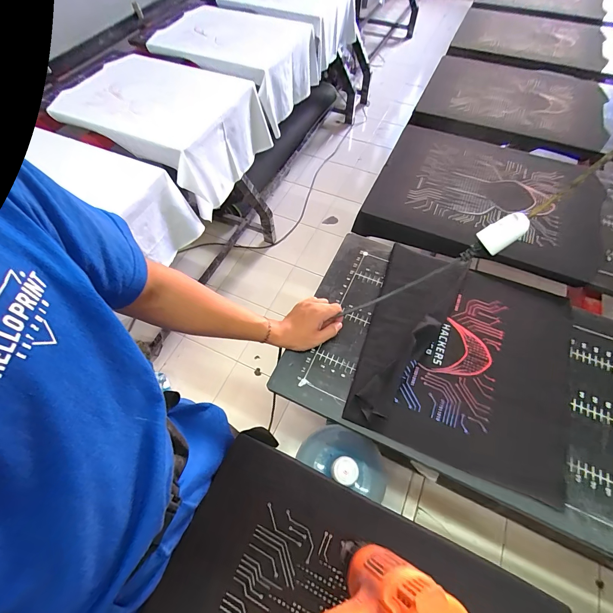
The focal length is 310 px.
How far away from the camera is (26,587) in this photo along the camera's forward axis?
0.239 meters

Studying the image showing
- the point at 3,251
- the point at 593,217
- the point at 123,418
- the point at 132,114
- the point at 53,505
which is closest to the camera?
the point at 3,251

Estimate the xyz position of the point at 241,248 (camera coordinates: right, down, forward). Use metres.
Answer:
(-0.415, -0.373, 2.011)

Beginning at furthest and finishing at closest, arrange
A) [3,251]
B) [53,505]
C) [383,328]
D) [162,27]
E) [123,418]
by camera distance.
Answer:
[162,27], [383,328], [123,418], [53,505], [3,251]

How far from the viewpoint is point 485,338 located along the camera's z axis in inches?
23.60

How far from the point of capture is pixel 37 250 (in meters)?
0.231

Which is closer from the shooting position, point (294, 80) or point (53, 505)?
point (53, 505)

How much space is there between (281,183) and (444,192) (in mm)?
1706

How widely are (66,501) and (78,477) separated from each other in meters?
0.017

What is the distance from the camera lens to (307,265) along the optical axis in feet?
6.259

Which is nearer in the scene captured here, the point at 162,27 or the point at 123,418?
the point at 123,418

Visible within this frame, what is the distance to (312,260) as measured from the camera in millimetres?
1940

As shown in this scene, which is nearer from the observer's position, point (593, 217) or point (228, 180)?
point (593, 217)

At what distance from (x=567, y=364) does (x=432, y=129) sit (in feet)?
2.597

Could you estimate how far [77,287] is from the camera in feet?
0.834

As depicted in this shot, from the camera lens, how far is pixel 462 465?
1.595ft

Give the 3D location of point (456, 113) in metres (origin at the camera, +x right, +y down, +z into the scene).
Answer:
(0.482, -0.618, 1.004)

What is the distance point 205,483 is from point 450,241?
69.9 centimetres

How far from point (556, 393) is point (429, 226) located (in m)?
0.426

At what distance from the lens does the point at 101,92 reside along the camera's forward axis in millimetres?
1108

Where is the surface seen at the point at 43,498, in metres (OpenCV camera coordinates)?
(-0.191, 0.140, 0.228)

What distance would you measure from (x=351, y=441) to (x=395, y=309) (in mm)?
524

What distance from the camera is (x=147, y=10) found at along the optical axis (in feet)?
4.721
